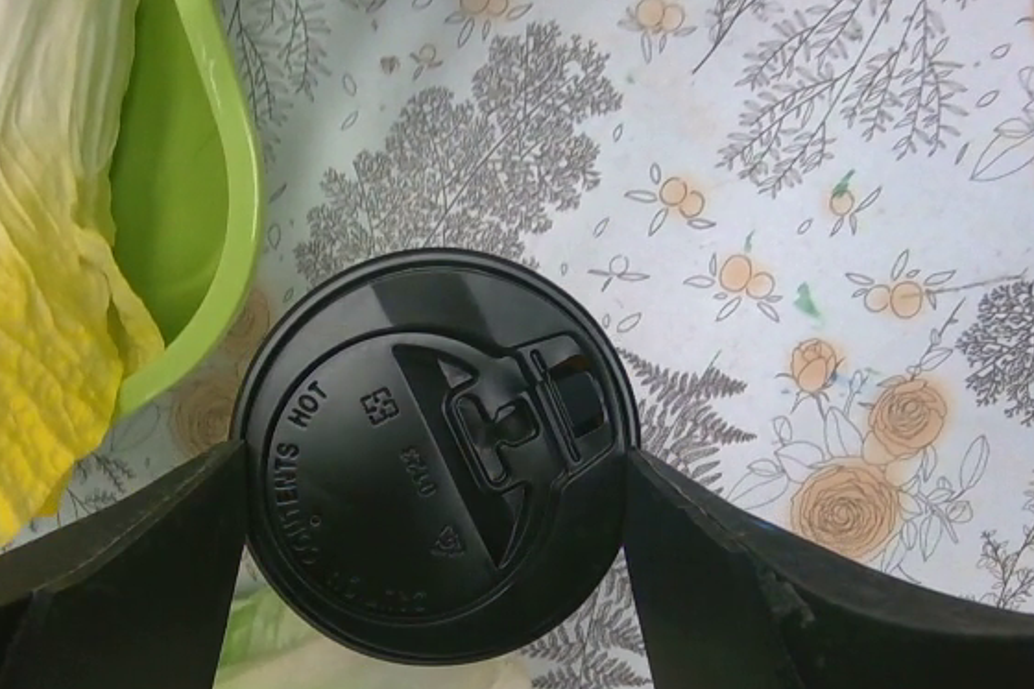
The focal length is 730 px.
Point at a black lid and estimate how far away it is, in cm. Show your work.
Position in the image: (438, 410)
Endpoints: (409, 252), (470, 661)
Size in pixels = √((470 − 409)² + (661 − 252)²) = 414 px
True size ≈ 8.6 cm
Distance from the camera = focal length × true size ÷ size in pixels = 730 × 8.6 ÷ 414 = 15.2 cm
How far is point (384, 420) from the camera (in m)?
0.147
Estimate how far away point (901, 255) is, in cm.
25.2
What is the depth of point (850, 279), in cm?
25.5
